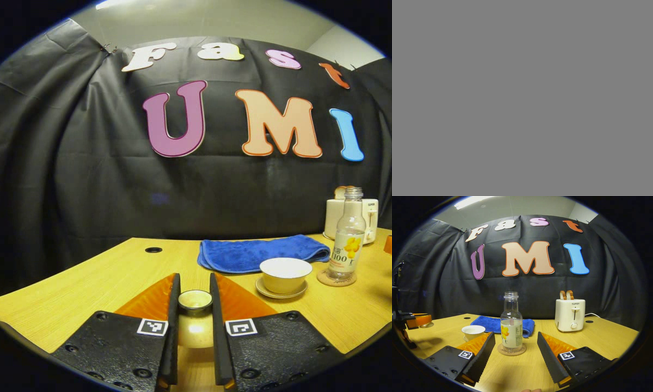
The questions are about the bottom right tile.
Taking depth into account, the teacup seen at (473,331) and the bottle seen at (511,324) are 16 centimeters apart.
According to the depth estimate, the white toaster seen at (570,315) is 33 centimeters from the camera.
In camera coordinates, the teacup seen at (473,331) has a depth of 24 centimeters.
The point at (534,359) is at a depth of 18 centimeters.
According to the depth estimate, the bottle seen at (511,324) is 21 centimeters from the camera.
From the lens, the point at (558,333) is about 35 centimeters away.
